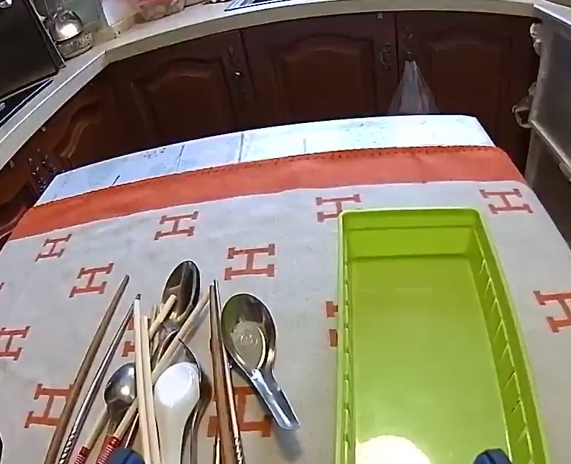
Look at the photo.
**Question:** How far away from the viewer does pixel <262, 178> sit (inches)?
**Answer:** It's roughly 20.2 inches from the lens.

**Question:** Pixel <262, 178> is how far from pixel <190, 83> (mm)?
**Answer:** Looks like 682 millimeters.

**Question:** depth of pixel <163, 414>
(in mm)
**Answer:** It's 273 millimeters away.

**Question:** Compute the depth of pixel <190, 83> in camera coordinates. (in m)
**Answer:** Looks like 1.074 meters.

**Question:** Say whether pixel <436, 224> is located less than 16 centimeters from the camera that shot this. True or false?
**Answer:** False.

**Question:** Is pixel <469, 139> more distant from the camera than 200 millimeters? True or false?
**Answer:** True.

